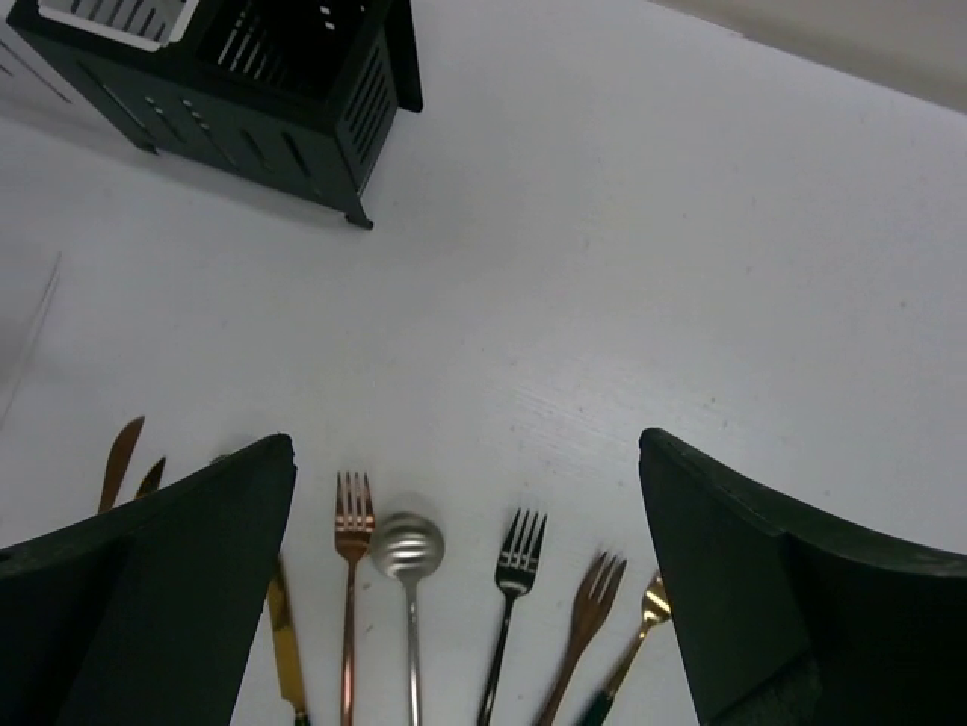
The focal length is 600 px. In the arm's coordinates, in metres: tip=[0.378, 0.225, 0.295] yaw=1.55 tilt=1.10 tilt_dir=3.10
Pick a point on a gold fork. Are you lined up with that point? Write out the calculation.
Gold fork: at (354, 502)
Spot straight below the gripper: (467, 482)
Gap right in the image ≈ -0.075 m
Gap up in the image ≈ -0.013 m
Image right, in the arm's axes = (cos(yaw), sin(yaw)) = (cos(1.55), sin(1.55)) = (0.021, 1.000)
Image up, in the arm's axes = (-sin(yaw), cos(yaw)) = (-1.000, 0.021)
Move = gap right × image right + gap up × image up = -0.075 × (0.021, 1.000) + (-0.013) × (-1.000, 0.021) = (0.011, -0.075) m
New position = tip + move = (0.378, 0.225) + (0.011, -0.075) = (0.389, 0.150) m
Length of the move = √(0.011² + (-0.075)²) = 0.076 m
Lined up (within 0.02 m)? 0.076 ≥ 0.02, so no
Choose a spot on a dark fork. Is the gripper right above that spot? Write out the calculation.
Dark fork: at (519, 558)
Spot straight below the gripper: (467, 482)
Gap right in the image ≈ 0.034 m
Gap up in the image ≈ -0.050 m
Image right, in the arm's axes = (cos(yaw), sin(yaw)) = (cos(1.55), sin(1.55)) = (0.021, 1.000)
Image up, in the arm's axes = (-sin(yaw), cos(yaw)) = (-1.000, 0.021)
Move = gap right × image right + gap up × image up = 0.034 × (0.021, 1.000) + (-0.050) × (-1.000, 0.021) = (0.051, 0.033) m
New position = tip + move = (0.378, 0.225) + (0.051, 0.033) = (0.429, 0.258) m
Length of the move = √(0.051² + 0.033²) = 0.061 m
Lined up (within 0.02 m)? 0.061 ≥ 0.02, so no
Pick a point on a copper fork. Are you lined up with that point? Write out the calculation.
Copper fork: at (599, 586)
Spot straight below the gripper: (467, 482)
Gap right in the image ≈ 0.087 m
Gap up in the image ≈ -0.068 m
Image right, in the arm's axes = (cos(yaw), sin(yaw)) = (cos(1.55), sin(1.55)) = (0.021, 1.000)
Image up, in the arm's axes = (-sin(yaw), cos(yaw)) = (-1.000, 0.021)
Move = gap right × image right + gap up × image up = 0.087 × (0.021, 1.000) + (-0.068) × (-1.000, 0.021) = (0.070, 0.086) m
New position = tip + move = (0.378, 0.225) + (0.070, 0.086) = (0.448, 0.311) m
Length of the move = √(0.070² + 0.086²) = 0.111 m
Lined up (within 0.02 m)? 0.111 ≥ 0.02, so no
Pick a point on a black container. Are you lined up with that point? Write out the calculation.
Black container: at (280, 94)
Spot straight below the gripper: (467, 482)
Gap right in the image ≈ -0.096 m
Gap up in the image ≈ 0.193 m
Image right, in the arm's axes = (cos(yaw), sin(yaw)) = (cos(1.55), sin(1.55)) = (0.021, 1.000)
Image up, in the arm's axes = (-sin(yaw), cos(yaw)) = (-1.000, 0.021)
Move = gap right × image right + gap up × image up = -0.096 × (0.021, 1.000) + 0.193 × (-1.000, 0.021) = (-0.195, -0.092) m
New position = tip + move = (0.378, 0.225) + (-0.195, -0.092) = (0.183, 0.133) m
Length of the move = √((-0.195)² + (-0.092)²) = 0.216 m
Lined up (within 0.02 m)? 0.216 ≥ 0.02, so no
